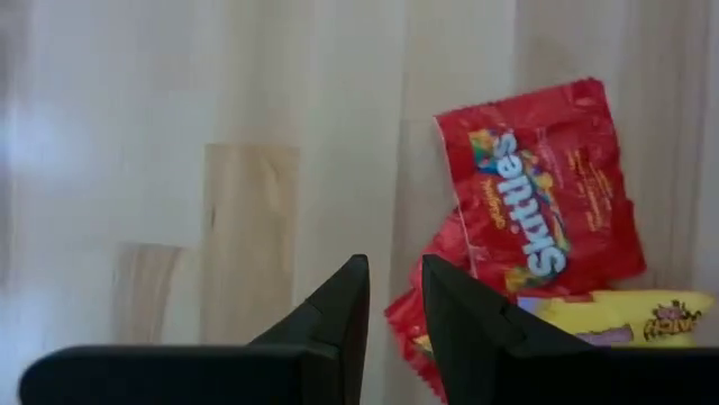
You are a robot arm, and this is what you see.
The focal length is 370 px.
Looking at the red packet at (533, 145), how wide is it?
roughly 2.6 in
Depth of the red packet at (533, 145) from the viewer?
roughly 5.8 in
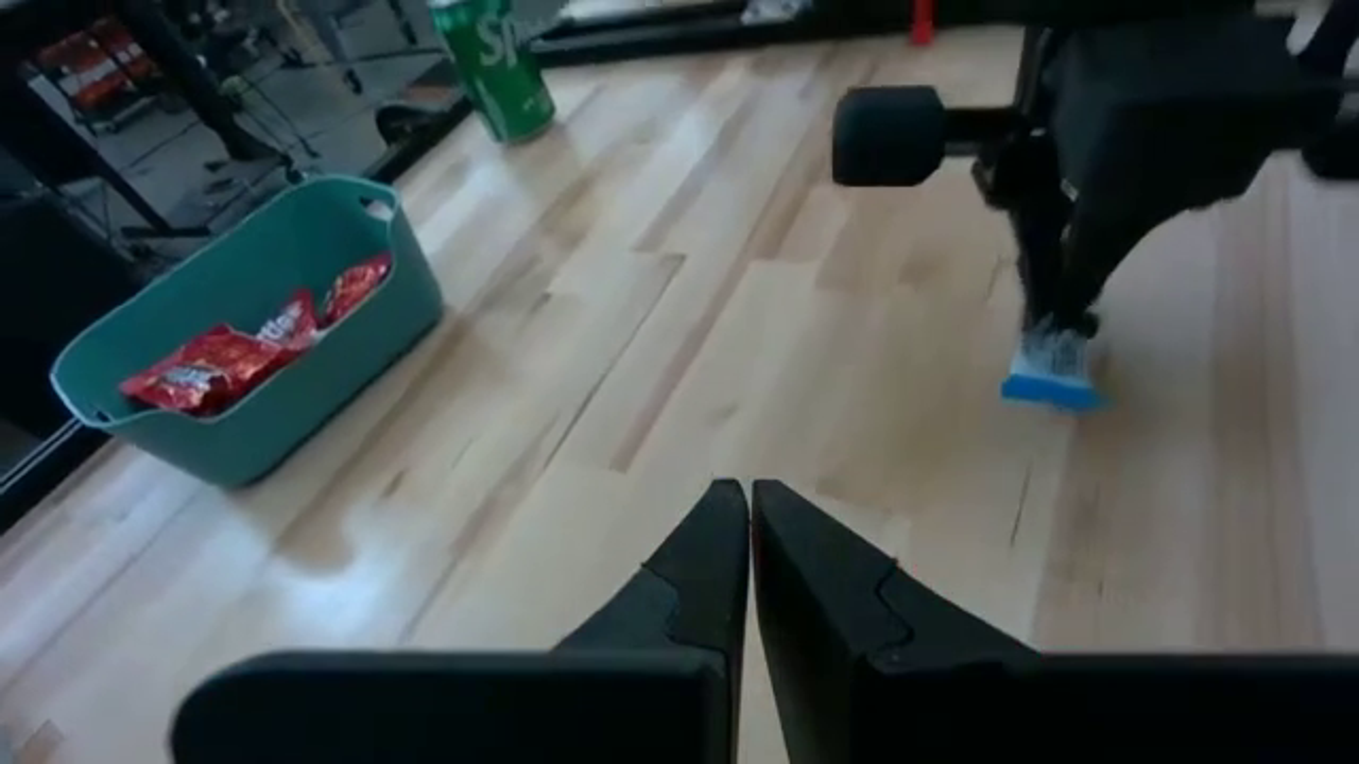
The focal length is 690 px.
Looking at the basket at (313, 232), how wide is it?
roughly 7.3 in
Depth of the basket at (313, 232) from the viewer?
roughly 19.3 in
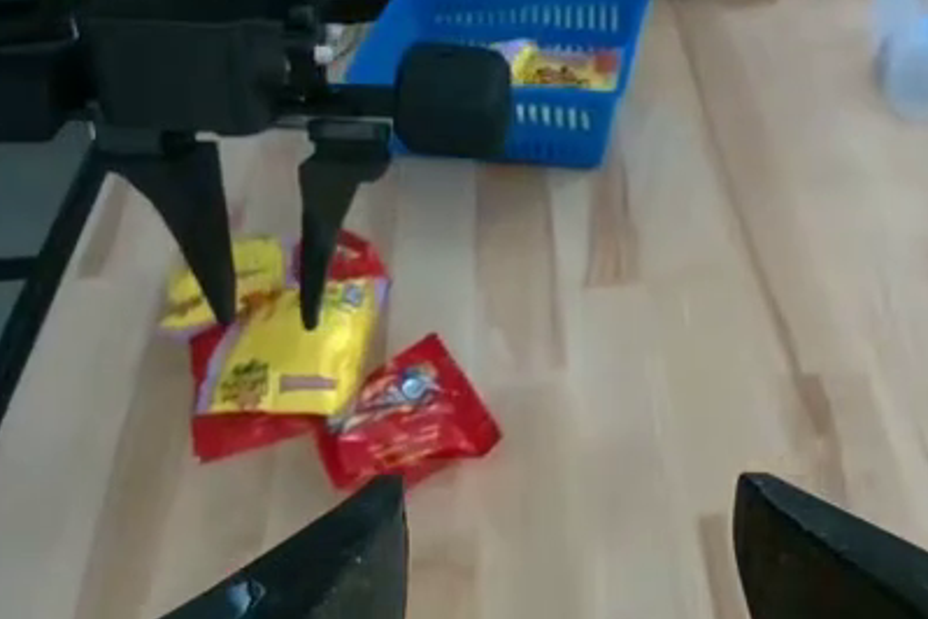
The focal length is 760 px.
Depth of the red packet at (417, 424) from the viewer?
roughly 12.7 in
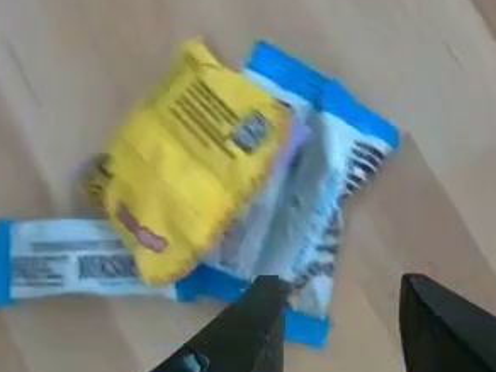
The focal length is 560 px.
Depth of the yellow packet at (182, 169) from the viewer?
roughly 7.2 in
